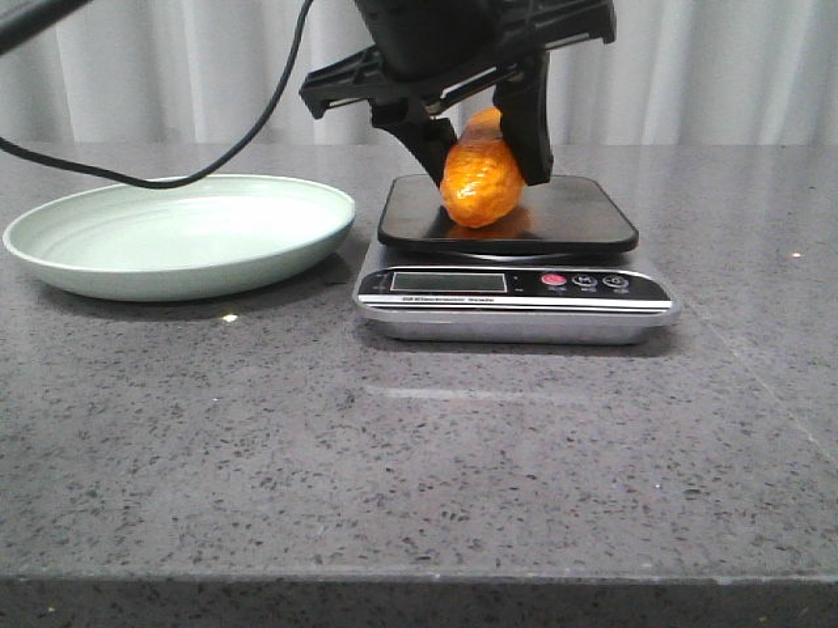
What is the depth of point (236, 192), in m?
0.48
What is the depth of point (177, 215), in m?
0.47
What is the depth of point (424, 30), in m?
0.28
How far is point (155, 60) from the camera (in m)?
0.80
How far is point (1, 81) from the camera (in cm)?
76.3
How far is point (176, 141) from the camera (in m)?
0.85
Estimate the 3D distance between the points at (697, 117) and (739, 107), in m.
0.05
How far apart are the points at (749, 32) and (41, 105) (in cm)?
87.8
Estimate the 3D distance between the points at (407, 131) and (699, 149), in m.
0.61
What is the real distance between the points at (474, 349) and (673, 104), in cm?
58.2
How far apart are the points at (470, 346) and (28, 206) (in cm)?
75.0
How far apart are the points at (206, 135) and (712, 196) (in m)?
0.65
